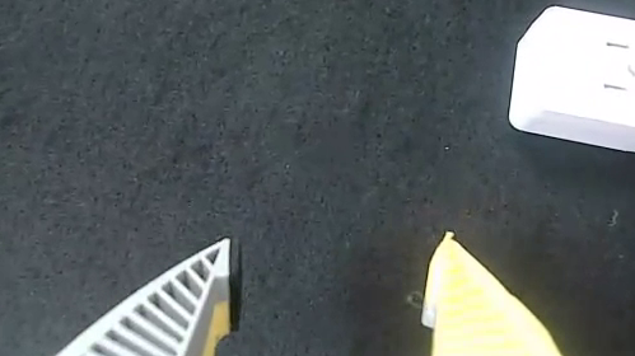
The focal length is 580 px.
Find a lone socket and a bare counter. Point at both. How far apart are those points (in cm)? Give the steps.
Lone socket: at (598, 79), depth ≈ 14.5 cm
Bare counter: at (129, 54), depth ≈ 19.2 cm
Offset across the image ≈ 12.9 cm
Depth offset = 19.2 − 14.5 = 4.7 cm
Distance = √(offset across the image² + depth offset²) = √(12.9² + 4.7²) = 13.7 cm
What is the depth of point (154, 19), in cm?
19.4
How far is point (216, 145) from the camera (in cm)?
17.9
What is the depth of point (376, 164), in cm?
17.0
